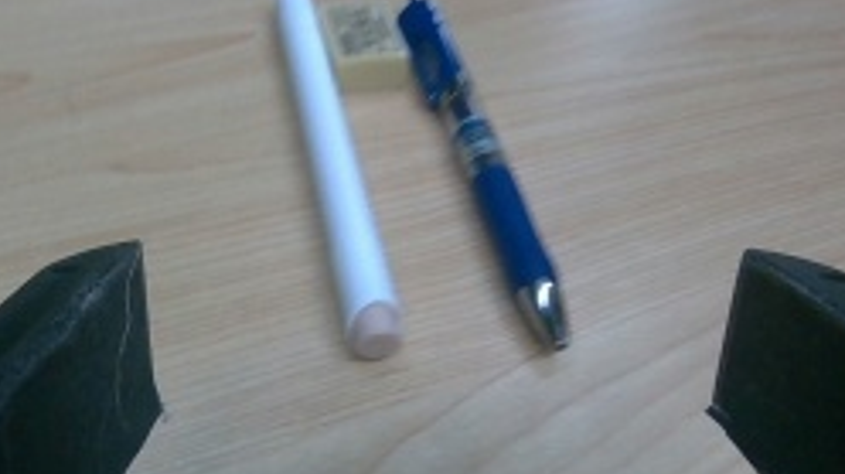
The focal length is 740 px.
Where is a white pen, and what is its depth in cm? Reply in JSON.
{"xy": [359, 260], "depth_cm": 16.9}
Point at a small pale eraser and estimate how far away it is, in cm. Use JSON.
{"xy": [359, 25], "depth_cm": 23.2}
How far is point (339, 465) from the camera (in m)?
0.149
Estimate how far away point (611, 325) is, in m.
0.176
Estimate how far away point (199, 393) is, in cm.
15.9
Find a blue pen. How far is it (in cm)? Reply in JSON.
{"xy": [441, 69], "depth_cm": 22.5}
